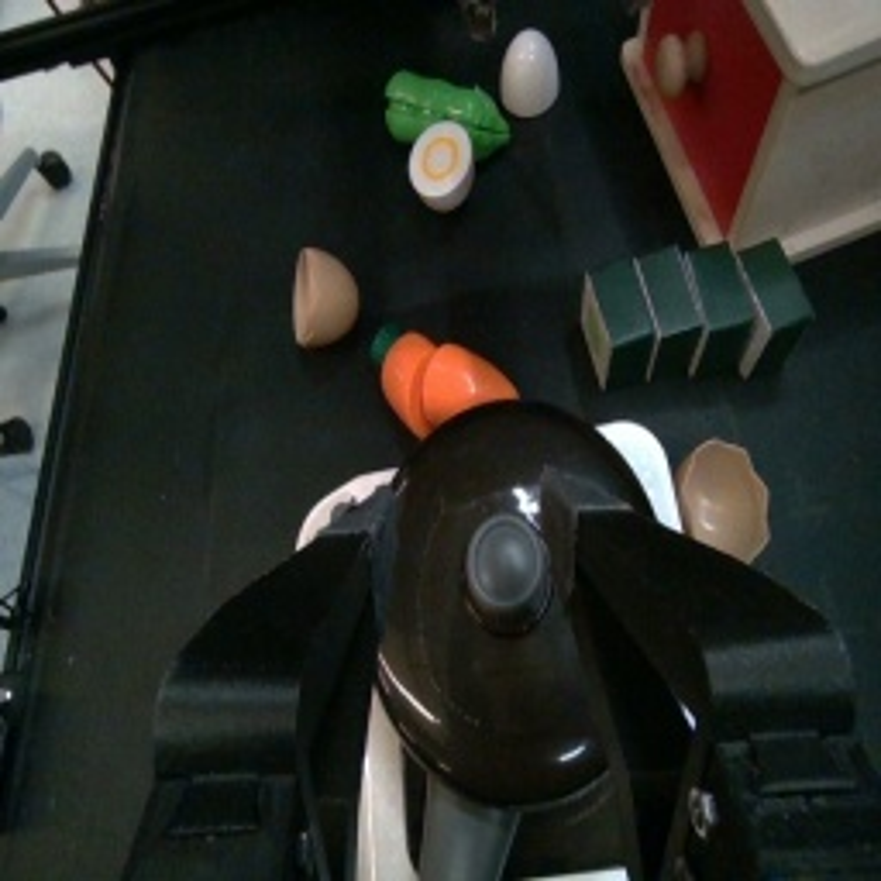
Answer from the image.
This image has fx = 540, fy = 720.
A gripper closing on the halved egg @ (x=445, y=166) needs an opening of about 3.9 centimetres.
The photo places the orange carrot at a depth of 27.4 centimetres.
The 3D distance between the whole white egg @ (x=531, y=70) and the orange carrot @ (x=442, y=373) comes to 17.7 centimetres.
